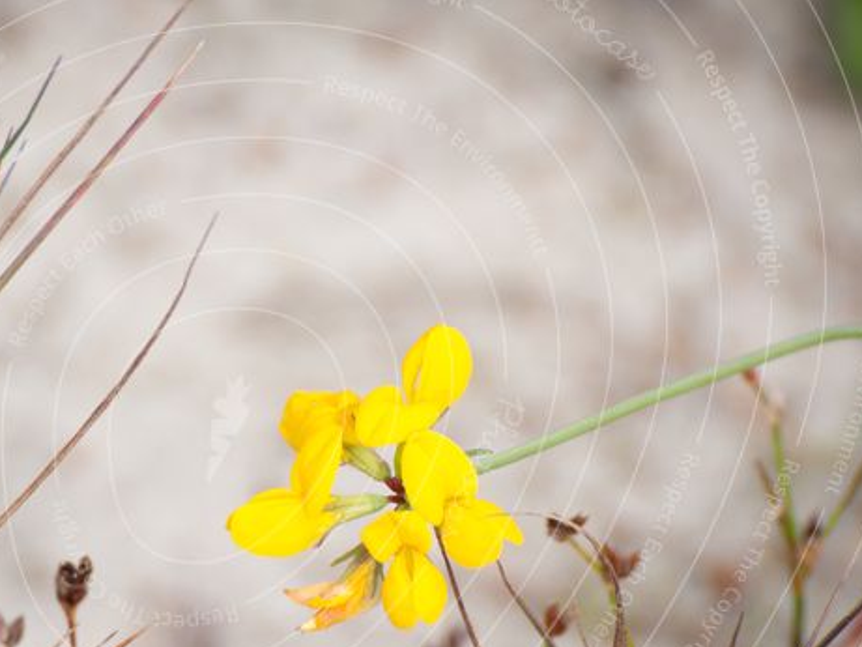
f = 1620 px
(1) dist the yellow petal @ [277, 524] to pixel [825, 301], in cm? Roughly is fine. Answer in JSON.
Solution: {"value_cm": 8}
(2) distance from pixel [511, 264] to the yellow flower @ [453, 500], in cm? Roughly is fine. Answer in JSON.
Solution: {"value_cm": 6}
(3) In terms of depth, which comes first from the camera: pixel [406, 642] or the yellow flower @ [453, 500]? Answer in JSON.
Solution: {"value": "yellow flower @ [453, 500]"}
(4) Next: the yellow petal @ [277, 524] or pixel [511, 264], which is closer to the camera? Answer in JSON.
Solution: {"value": "yellow petal @ [277, 524]"}
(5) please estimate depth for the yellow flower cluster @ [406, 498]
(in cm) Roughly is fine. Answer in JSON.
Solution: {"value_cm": 15}
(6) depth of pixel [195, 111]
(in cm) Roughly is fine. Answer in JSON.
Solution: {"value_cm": 20}
